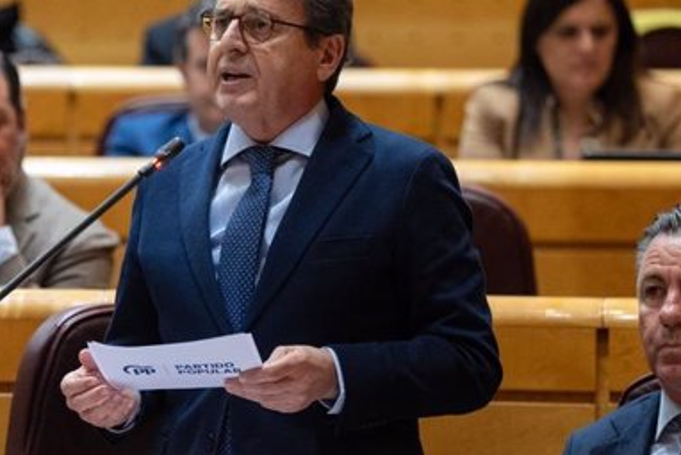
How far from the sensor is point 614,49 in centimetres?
941

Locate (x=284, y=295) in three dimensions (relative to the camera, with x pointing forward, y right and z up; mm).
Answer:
(5130, -71, -86)

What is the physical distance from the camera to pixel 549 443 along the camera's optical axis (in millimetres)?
6312

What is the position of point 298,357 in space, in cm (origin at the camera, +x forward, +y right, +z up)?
(475, -5, -15)

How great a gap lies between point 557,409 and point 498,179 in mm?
1848

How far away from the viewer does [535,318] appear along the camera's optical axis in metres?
6.26

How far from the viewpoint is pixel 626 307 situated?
6.28 m

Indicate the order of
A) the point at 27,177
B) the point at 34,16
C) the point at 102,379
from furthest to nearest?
1. the point at 34,16
2. the point at 27,177
3. the point at 102,379

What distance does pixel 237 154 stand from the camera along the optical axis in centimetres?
539

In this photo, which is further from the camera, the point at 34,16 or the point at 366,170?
the point at 34,16

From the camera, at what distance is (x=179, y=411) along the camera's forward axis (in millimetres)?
5343

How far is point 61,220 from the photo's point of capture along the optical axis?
288 inches

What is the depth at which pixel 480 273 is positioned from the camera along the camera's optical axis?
16.9 ft

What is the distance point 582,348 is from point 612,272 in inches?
71.5

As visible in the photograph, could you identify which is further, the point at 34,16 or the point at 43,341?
the point at 34,16

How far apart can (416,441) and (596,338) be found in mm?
1070

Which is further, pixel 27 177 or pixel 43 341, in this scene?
pixel 27 177

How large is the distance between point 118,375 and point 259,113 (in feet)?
1.71

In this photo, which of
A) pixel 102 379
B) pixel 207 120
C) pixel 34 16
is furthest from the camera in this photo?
pixel 34 16

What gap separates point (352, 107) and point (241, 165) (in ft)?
14.3

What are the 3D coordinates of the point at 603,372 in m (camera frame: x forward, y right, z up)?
(6.33, 0.41, -0.22)

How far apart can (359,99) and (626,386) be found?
3516 millimetres

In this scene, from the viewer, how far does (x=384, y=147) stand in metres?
5.23
